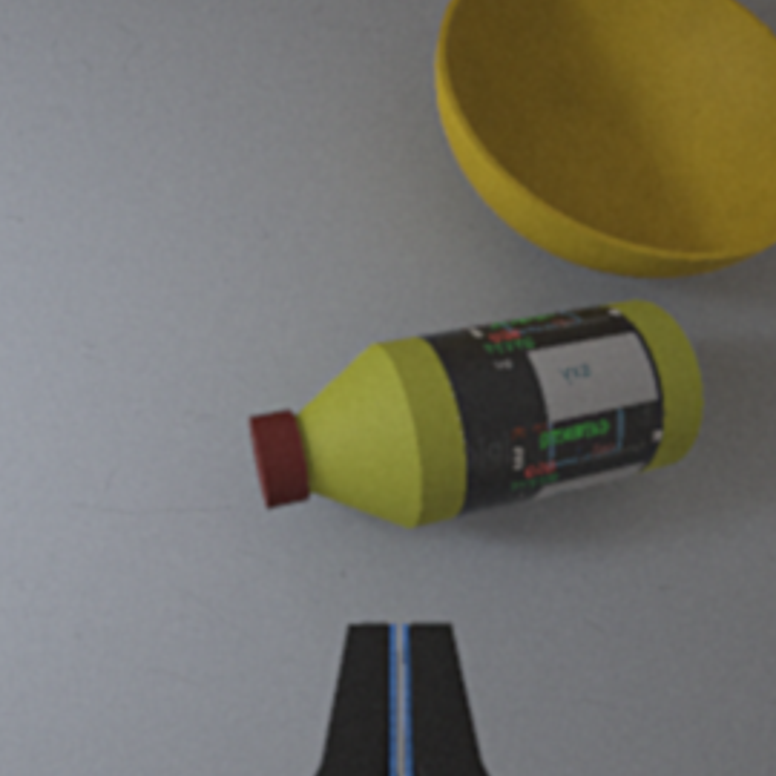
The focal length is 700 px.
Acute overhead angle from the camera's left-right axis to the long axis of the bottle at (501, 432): 16°
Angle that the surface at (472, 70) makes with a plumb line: 40°
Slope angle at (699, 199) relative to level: 39°
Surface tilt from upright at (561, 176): 90°
